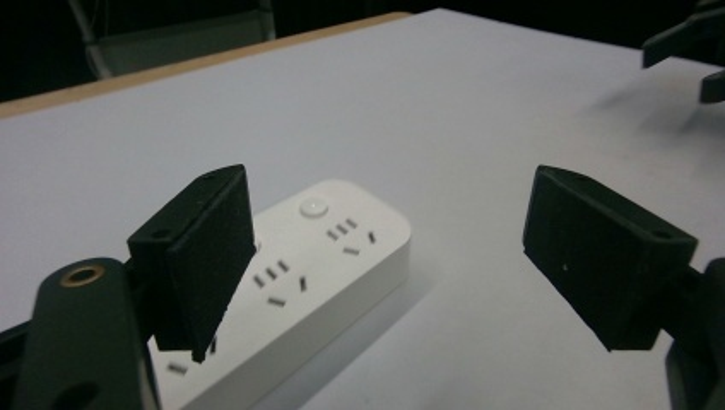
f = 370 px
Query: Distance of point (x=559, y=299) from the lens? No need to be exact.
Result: Approximately 8 in
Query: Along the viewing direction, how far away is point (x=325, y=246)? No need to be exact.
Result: Approximately 7 in
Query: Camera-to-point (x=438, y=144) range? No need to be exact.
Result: Approximately 13 in
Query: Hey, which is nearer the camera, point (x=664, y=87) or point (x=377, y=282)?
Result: Point (x=377, y=282)
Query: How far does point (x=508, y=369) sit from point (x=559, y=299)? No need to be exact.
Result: Approximately 2 in
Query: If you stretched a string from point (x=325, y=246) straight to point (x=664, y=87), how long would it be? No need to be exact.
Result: Approximately 19 in
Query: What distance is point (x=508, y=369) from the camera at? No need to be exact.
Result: Approximately 7 in
